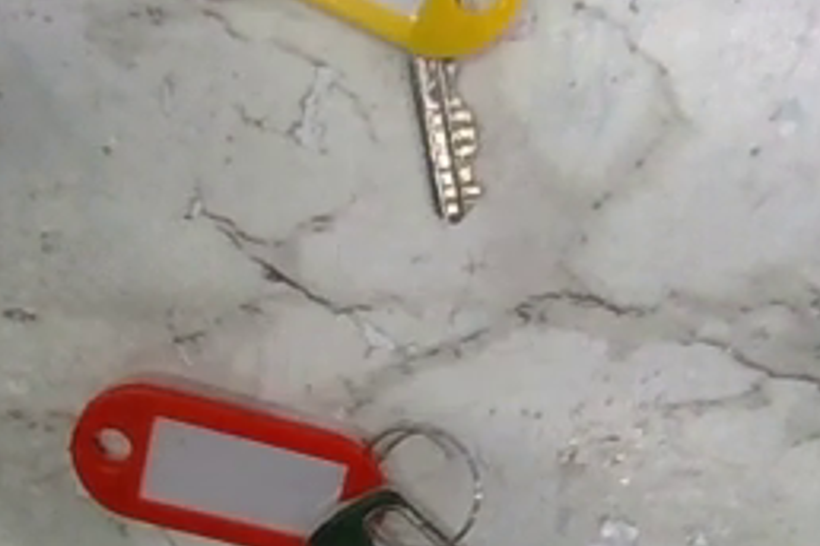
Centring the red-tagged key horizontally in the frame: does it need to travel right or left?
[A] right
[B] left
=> A
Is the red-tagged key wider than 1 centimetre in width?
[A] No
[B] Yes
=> B
